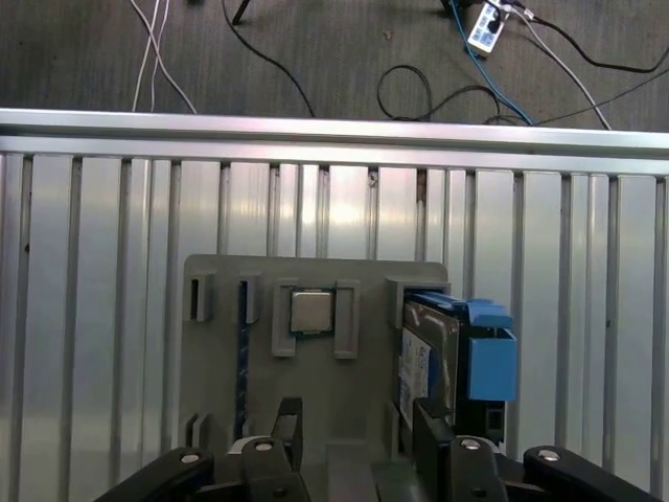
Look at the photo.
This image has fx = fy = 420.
Input: what depth is the spot at pixel (648,369) at
(1) 57.3 cm
(2) 33.9 cm
Output: (2)
Input: what depth is the disk at (423,366) at
(1) 23.3 cm
(2) 42.2 cm
Output: (1)
Input: what depth is the spot at pixel (132,411) at
(1) 59.2 cm
(2) 33.0 cm
Output: (2)
Input: what depth is the small grey chip-like square at (310,310) at
(1) 146.7 cm
(2) 68.1 cm
(3) 31.6 cm
(4) 316.0 cm
Output: (3)
Input: what depth is the spot at pixel (235,158) at
(1) 33.9 cm
(2) 70.0 cm
Output: (1)
Input: what depth is the thin blue strip at (243,357) at
(1) 17.4 cm
(2) 55.2 cm
(3) 31.0 cm
Output: (3)
Input: What is the depth value of the spot at pixel (402,383)?
(1) 62.6 cm
(2) 29.1 cm
(3) 42.6 cm
(4) 91.7 cm
Output: (2)
Input: In three-dimensional space, how far apart are the small grey chip-like square at (310,310) and the disk at (423,366)?
(1) 22.3 cm
(2) 10.9 cm
Output: (2)
